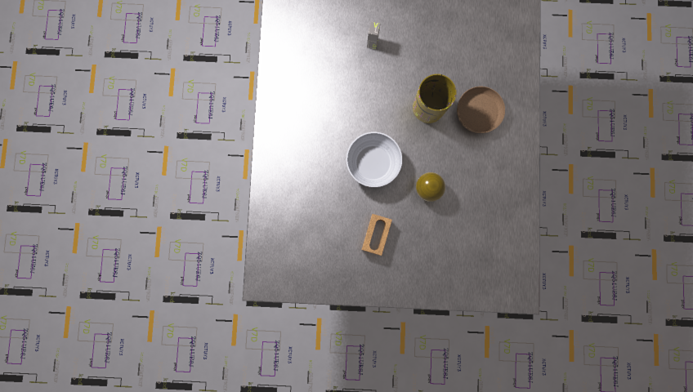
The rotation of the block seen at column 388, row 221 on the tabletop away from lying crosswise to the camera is 73 deg.
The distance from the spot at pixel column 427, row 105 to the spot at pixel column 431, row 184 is 20.9 cm.
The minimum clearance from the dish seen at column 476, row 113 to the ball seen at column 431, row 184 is 13.5 cm.
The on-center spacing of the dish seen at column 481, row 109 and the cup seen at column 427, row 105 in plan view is 12.2 cm.
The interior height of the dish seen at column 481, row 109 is 2.3 cm.
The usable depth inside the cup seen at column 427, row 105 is 11.1 cm.
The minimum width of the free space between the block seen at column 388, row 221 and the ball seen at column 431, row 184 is 8.5 cm.
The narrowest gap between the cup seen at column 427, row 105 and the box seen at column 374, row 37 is 15.4 cm.
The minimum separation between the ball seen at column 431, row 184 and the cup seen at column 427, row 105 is 12.6 cm.
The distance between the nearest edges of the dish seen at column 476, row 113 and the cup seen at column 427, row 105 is 2.5 cm.
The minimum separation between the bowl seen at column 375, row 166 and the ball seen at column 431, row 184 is 4.9 cm.
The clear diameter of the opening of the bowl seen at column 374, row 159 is 12.4 cm.
